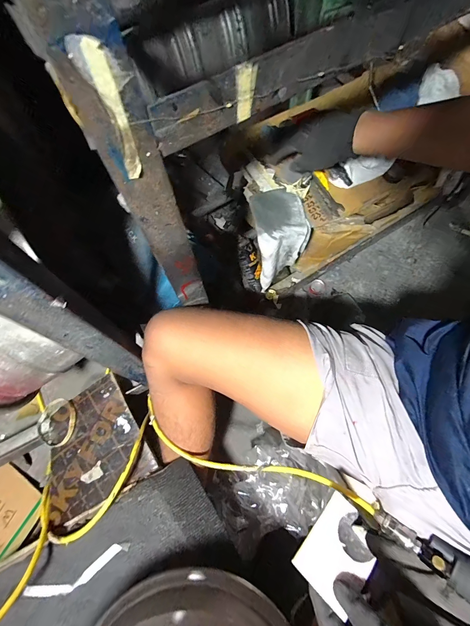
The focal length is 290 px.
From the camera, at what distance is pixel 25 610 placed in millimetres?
472

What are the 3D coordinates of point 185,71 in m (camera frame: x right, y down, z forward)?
(-0.132, -0.640, 0.771)

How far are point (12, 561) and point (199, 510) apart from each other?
336 millimetres

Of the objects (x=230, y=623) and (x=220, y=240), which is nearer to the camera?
(x=230, y=623)

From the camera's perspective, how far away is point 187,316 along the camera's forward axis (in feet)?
1.536

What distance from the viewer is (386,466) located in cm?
38.7

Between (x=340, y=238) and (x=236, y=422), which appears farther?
(x=236, y=422)

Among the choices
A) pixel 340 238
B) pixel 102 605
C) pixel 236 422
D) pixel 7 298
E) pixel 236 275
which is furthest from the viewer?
pixel 236 275

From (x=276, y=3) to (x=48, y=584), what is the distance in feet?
4.496

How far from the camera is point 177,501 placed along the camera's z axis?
1.662ft

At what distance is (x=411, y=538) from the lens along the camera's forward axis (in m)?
0.359

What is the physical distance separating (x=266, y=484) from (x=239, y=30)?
109.9 cm

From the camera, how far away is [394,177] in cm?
58.1

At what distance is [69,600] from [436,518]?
56.5 centimetres

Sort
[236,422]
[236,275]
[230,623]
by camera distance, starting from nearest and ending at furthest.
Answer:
1. [230,623]
2. [236,422]
3. [236,275]

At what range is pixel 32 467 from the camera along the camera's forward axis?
0.718 m

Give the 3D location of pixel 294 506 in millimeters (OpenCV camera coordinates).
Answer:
(117, 379, 570)

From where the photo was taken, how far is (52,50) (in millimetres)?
171

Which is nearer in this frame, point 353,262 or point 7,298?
point 7,298

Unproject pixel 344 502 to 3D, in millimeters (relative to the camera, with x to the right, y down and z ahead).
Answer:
(145, 252, 388)

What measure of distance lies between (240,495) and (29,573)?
14.42 inches

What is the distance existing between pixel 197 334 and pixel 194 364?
4.9cm

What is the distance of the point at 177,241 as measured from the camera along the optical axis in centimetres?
36.4
